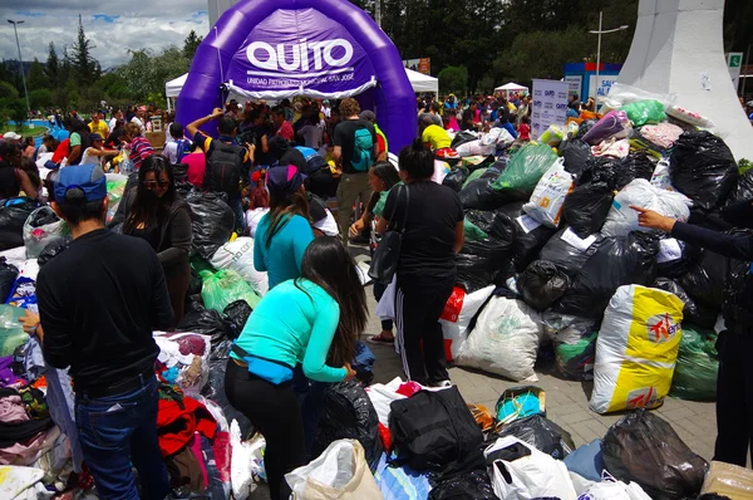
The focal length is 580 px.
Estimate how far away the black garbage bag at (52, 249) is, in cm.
503.1
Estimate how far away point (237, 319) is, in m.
4.42
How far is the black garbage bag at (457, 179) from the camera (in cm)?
653.1
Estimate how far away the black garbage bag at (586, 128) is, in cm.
674.4
